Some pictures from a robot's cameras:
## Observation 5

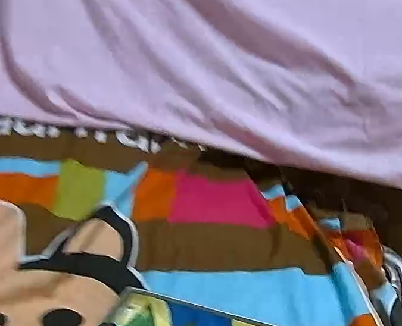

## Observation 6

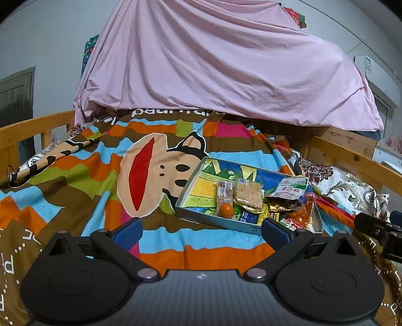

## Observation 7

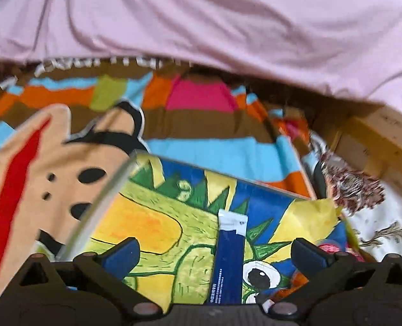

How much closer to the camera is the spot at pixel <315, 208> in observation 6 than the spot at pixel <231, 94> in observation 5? 9.0 inches
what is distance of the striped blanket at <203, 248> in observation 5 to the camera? 21.1 inches
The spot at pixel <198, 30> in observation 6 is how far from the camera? 27.8 inches
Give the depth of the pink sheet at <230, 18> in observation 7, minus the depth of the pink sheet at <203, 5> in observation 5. -7.7 inches
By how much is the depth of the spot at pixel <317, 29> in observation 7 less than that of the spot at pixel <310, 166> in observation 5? 8.8 inches
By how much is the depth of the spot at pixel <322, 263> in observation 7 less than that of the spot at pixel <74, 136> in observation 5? 20.6 inches
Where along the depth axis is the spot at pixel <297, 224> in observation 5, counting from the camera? 25.1 inches
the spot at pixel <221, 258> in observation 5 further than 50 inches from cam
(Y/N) N
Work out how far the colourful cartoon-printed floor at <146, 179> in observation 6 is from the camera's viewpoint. 18.9 inches
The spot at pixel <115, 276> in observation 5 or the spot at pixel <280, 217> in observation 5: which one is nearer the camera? the spot at pixel <115, 276> in observation 5
